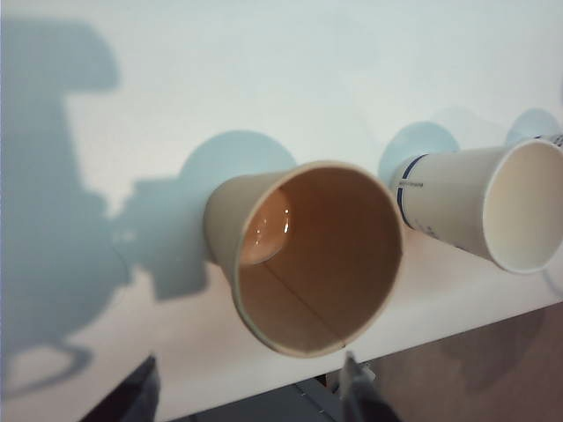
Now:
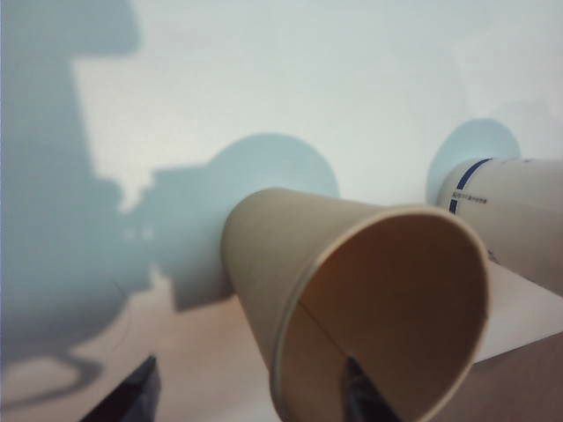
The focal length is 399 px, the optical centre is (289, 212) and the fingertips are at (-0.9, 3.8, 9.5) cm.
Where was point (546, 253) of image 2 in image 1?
[465, 219]
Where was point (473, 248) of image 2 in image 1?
[385, 197]
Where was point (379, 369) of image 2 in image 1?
[327, 306]
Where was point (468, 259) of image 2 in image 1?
[382, 207]
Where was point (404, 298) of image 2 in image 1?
[347, 252]
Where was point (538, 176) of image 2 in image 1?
[462, 161]
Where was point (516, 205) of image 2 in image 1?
[443, 184]
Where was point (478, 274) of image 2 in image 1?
[392, 218]
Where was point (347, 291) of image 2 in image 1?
[306, 256]
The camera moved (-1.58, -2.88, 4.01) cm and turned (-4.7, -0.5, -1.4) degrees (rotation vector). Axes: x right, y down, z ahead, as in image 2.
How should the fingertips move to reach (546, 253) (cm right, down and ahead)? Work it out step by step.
Match in image 1: (465, 219)
Lens distortion: small
With the camera's turn undone = (465, 219) rotated by (4.7, 0.5, 1.4) degrees = (470, 191)
Parallax in x = 470 - 546 = -76 px
Pixels from centre = 470 - 289 = 181 px
Depth = (focal length · move right - pixels from centre · move ahead) / parallax = (399 · (-1.58) - 181 · 4.01) / (-76) = (-630.42 - 725.81) / (-76) = -1356.23 / (-76) = 17.8 cm
Right of the camera = (x - centre x) · depth / focal length = (546 - 289) · 17.8 / 399 = 11.5 cm
Down from the camera = (y - centre y) · depth / focal length = (253 - 212) · 17.8 / 399 = 1.8 cm
From the fingertips = (right, down, depth) - fingertips = (11.5, 1.8, 17.8) - (-0.9, 3.8, 9.5) = (12.4, -2.0, 8.3) cm
Would the fingertips close on that exact spot? no
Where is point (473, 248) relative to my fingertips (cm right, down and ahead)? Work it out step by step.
Match in image 1: (385, 197)
Lens distortion: small
With the camera's turn undone = (385, 197) rotated by (4.7, 0.5, 1.4) degrees = (390, 166)
Parallax in x = 390 - 473 = -83 px
Pixels from centre = 390 - 289 = 101 px
Depth = (focal length · move right - pixels from centre · move ahead) / parallax = (399 · (-1.58) - 101 · 4.01) / (-83) = (-630.42 - 405.01) / (-83) = -1035.43 / (-83) = 12.5 cm
Right of the camera = (x - centre x) · depth / focal length = (473 - 289) · 12.5 / 399 = 5.8 cm
Down from the camera = (y - centre y) · depth / focal length = (248 - 212) · 12.5 / 399 = 1.1 cm
From the fingertips = (right, down, depth) - fingertips = (5.8, 1.1, 12.5) - (-0.9, 3.8, 9.5) = (6.7, -2.7, 3.0) cm
Would the fingertips close on that exact spot? no
